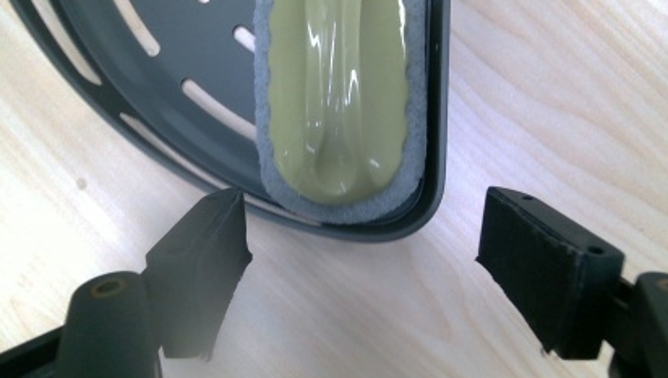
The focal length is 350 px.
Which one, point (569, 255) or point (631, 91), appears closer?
point (569, 255)

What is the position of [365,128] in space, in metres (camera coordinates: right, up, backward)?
(0.013, 0.024, -0.143)

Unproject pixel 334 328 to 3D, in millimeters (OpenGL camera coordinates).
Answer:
(0, -78, -196)

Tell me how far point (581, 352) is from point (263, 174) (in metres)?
0.133

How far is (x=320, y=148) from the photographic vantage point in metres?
0.143

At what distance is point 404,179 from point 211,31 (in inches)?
5.18

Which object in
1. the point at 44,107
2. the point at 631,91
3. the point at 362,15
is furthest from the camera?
the point at 44,107

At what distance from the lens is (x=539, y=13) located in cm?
17.9

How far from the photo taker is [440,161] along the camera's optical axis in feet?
0.525

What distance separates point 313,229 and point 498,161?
0.103m

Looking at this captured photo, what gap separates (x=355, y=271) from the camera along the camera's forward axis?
7.62 inches

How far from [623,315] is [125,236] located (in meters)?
0.220

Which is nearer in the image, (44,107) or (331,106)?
(331,106)

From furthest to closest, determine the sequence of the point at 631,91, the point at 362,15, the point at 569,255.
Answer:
1. the point at 631,91
2. the point at 362,15
3. the point at 569,255

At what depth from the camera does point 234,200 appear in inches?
3.66

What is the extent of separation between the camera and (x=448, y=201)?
7.40 inches

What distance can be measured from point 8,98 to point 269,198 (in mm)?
164

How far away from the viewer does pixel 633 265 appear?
0.183 m

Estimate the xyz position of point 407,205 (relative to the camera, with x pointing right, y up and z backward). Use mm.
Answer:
(36, -8, -170)

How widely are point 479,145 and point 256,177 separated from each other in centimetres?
12.0

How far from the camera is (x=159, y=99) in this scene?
0.634ft

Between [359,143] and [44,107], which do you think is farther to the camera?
[44,107]

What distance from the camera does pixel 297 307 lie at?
0.197m
